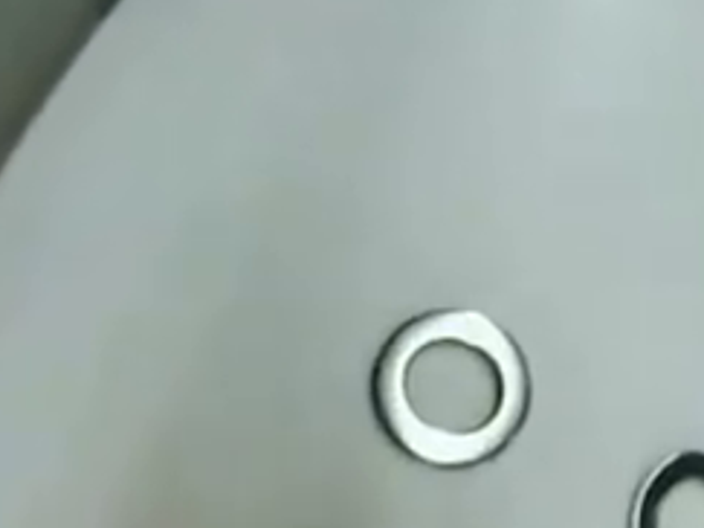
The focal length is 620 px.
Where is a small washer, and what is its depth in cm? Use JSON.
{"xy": [447, 329], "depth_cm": 13.9}
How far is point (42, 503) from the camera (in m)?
0.13
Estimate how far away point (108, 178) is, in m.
0.15
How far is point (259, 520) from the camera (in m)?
0.13
